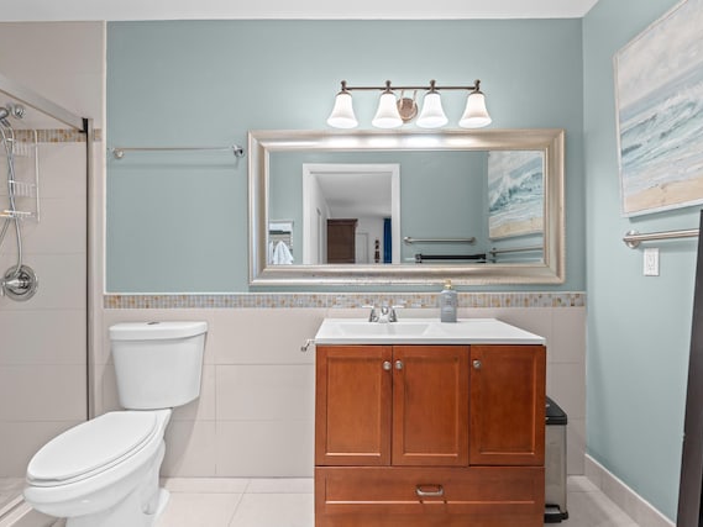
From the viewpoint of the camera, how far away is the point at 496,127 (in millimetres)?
2390

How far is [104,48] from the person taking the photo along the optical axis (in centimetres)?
239

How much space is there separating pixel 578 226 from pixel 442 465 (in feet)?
4.51

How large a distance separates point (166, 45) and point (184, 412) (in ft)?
6.05

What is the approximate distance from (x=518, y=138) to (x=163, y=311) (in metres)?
1.97

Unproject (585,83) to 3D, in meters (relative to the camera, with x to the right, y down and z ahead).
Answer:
(1.16, -0.90, 2.37)

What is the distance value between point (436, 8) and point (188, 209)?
1.56 metres

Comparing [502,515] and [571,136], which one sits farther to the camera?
[571,136]

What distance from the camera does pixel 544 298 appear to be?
239 cm

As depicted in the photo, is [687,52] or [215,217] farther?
[215,217]

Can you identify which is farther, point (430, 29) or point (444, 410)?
point (430, 29)

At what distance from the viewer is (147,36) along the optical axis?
2.39 m

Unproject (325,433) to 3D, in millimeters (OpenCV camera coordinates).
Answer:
(-98, 645, 1806)

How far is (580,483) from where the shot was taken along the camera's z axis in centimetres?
232

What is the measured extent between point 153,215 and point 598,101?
87.5 inches

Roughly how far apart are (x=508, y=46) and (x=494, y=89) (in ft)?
0.74

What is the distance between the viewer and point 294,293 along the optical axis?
2.40 meters

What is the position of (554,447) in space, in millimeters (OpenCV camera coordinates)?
(853, 776, 2011)

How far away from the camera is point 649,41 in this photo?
180 centimetres

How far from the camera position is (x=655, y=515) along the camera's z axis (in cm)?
188

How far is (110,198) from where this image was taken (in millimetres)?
2400
